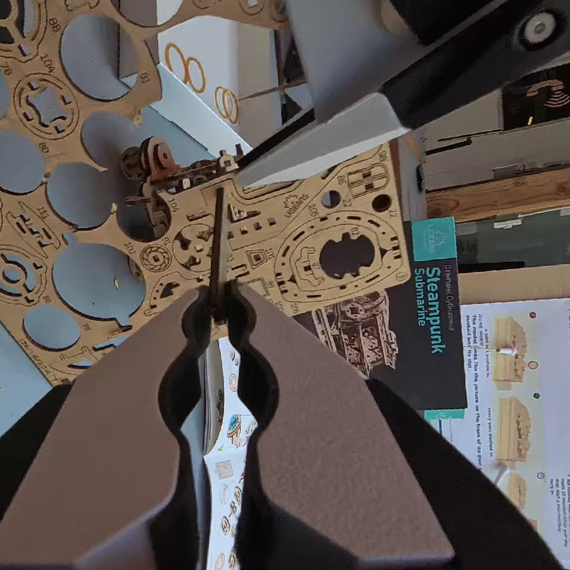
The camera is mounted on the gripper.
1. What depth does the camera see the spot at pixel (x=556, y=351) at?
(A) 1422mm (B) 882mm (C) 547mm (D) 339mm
(C) 547mm
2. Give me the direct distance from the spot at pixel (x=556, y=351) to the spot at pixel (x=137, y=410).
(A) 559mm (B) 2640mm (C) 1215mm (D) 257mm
(A) 559mm
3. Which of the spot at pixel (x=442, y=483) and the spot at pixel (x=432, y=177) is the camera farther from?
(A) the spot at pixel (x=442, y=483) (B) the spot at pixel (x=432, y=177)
(B) the spot at pixel (x=432, y=177)
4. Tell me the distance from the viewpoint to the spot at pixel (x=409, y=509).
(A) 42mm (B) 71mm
(B) 71mm
